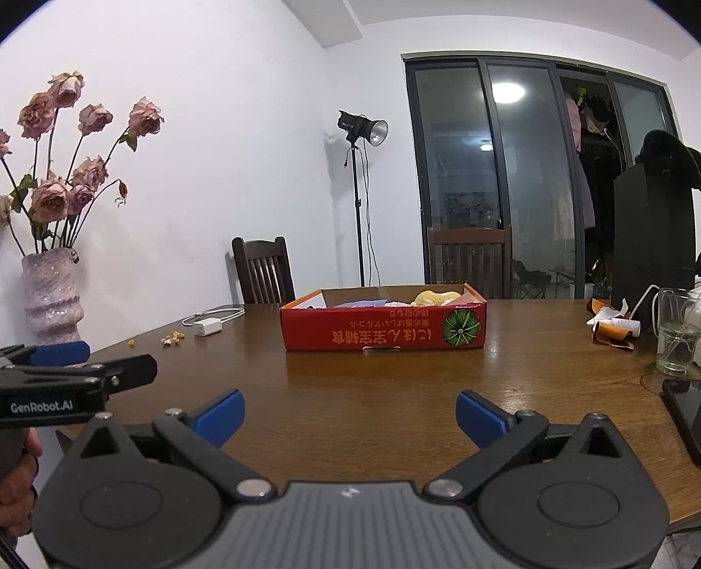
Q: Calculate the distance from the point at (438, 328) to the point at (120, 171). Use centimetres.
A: 85.4
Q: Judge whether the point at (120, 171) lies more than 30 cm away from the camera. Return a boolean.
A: True
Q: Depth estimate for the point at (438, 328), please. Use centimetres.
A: 47.6
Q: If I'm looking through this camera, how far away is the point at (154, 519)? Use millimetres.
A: 41
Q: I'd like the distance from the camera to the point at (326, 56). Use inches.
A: 75.3
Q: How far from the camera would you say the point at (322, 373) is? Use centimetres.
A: 43.2
